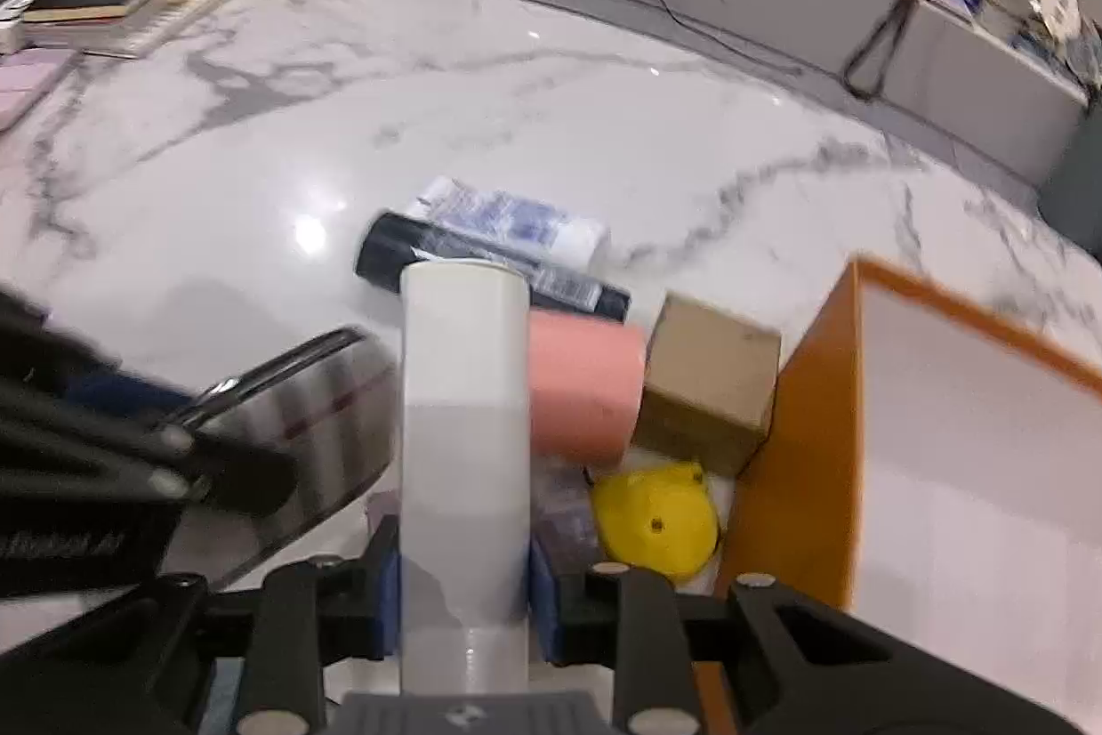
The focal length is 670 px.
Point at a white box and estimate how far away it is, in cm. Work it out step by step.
Pixel: (465, 456)
Opposite edges: (400, 476), (530, 477)
Size in pixels = sqrt((530 - 400)^2 + (477 - 476)^2) = 130 px
Actual size: about 2.5 cm
Distance from the camera = focal length * actual size / size in pixels = 670 * 2.5 / 130 = 12.9 cm
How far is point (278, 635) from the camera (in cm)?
7.4
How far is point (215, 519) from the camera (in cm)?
15.6
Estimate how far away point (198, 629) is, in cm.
7.9
